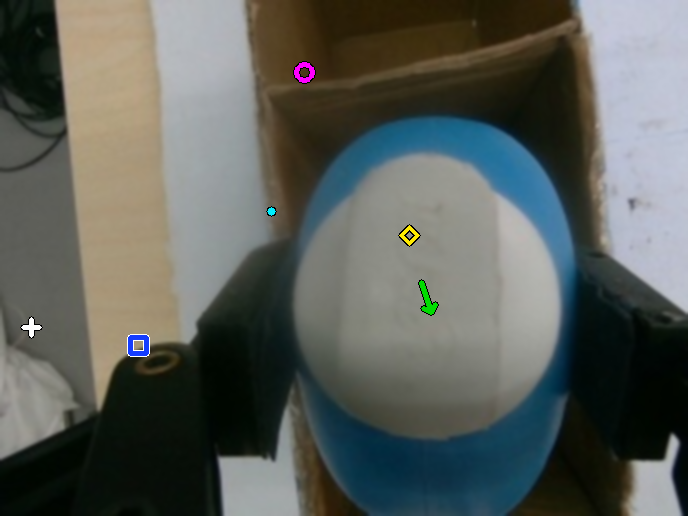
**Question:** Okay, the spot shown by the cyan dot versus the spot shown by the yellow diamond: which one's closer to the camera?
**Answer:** spot shown by the yellow diamond

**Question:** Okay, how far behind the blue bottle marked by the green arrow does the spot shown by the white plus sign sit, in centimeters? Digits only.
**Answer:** 100.8

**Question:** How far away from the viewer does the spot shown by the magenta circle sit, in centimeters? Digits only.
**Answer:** 21.3

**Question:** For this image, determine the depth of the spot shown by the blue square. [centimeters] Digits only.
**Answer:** 35.1

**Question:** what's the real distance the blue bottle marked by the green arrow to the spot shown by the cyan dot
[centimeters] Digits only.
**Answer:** 8.6

